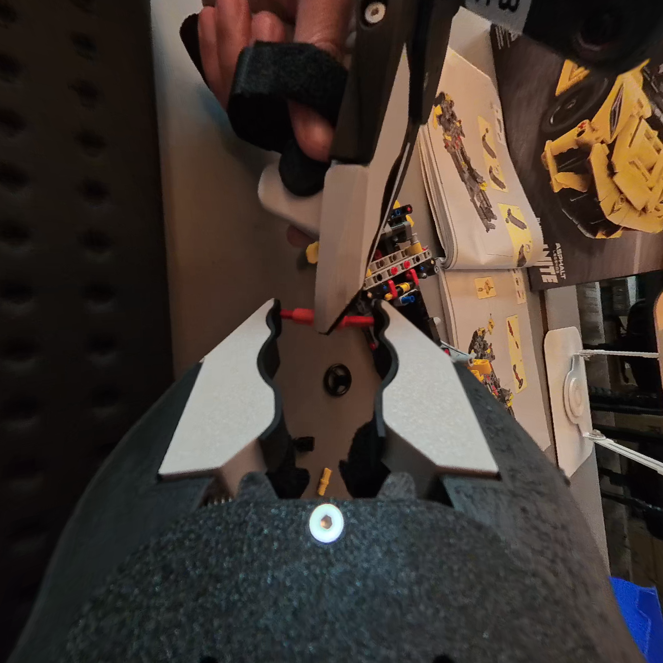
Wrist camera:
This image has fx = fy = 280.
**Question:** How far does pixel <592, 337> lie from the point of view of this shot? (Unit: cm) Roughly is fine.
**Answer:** 265 centimetres

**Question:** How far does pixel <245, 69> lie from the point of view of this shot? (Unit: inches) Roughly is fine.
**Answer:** 4 inches

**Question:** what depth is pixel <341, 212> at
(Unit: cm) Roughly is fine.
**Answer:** 10 centimetres

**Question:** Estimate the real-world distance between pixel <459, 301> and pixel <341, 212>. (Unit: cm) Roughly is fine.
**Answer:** 24 centimetres

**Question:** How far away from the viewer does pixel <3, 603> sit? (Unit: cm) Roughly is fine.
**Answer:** 9 centimetres

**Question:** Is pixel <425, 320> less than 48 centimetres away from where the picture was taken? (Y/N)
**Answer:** Y

